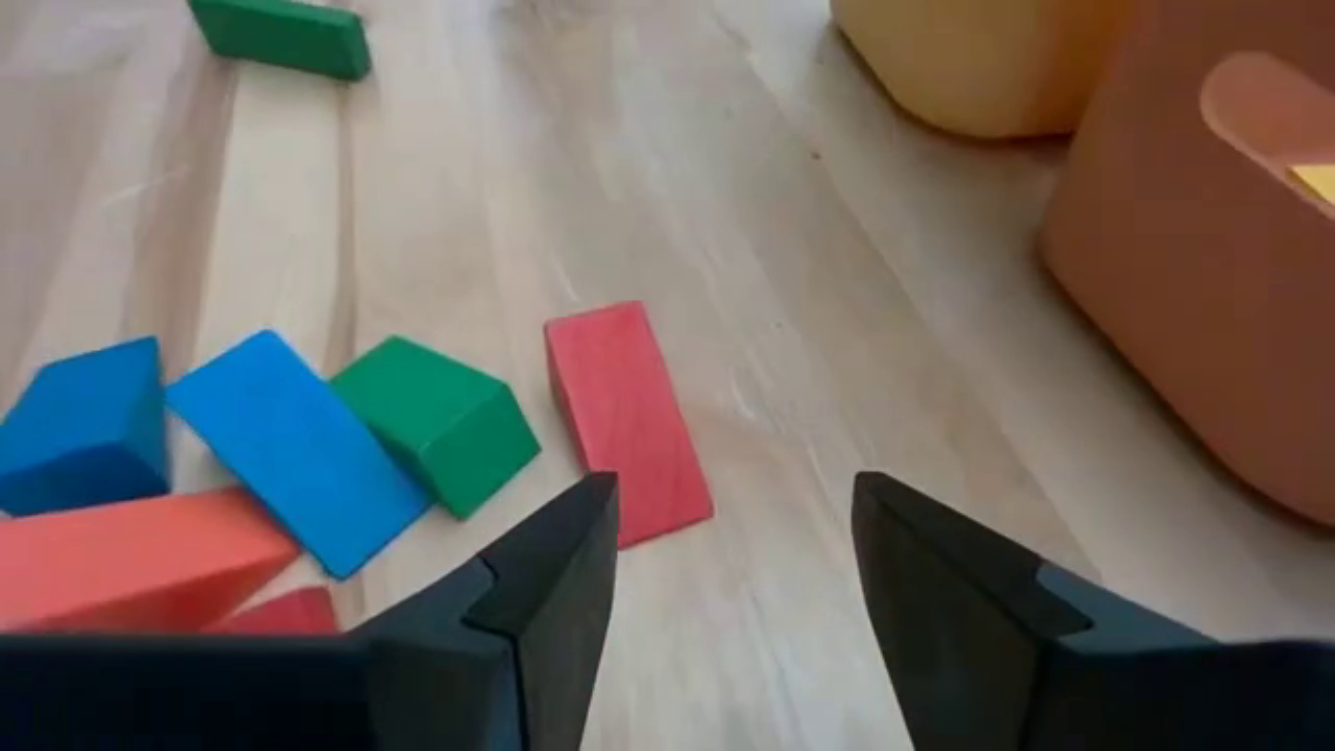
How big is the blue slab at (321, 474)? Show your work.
True size: about 6.3 cm
Endpoints: (215, 359), (385, 543)
Apparent size = sqrt((385 - 215)^2 + (543 - 359)^2) = 251 px
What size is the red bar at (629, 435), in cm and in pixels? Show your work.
True size: about 6.4 cm
Endpoints: (586, 313), (664, 533)
Apparent size = sqrt((664 - 586)^2 + (533 - 313)^2) = 233 px
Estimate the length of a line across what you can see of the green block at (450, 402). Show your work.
True size: about 3.0 cm
Endpoints: (394, 453), (482, 373)
Apparent size = sqrt((482 - 394)^2 + (453 - 373)^2) = 119 px
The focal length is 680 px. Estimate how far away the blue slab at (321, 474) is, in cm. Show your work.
Distance = focal length * true size / apparent size = 680 * 6.3 / 251 = 17.1 cm
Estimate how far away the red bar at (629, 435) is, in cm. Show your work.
Distance = focal length * true size / apparent size = 680 * 6.4 / 233 = 18.7 cm
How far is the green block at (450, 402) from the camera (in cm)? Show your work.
Distance = focal length * true size / apparent size = 680 * 3.0 / 119 = 17.1 cm
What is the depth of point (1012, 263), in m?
0.255
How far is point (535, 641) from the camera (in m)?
0.064
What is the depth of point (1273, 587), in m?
0.182
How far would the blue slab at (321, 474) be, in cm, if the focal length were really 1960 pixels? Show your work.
Distance = focal length * true size / apparent size = 1960 * 6.3 / 251 = 49.2 cm
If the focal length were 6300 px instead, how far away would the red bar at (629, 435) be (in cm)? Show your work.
Distance = focal length * true size / apparent size = 6300 * 6.4 / 233 = 173.0 cm
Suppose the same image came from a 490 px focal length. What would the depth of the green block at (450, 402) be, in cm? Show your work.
Distance = focal length * true size / apparent size = 490 * 3.0 / 119 = 12.4 cm
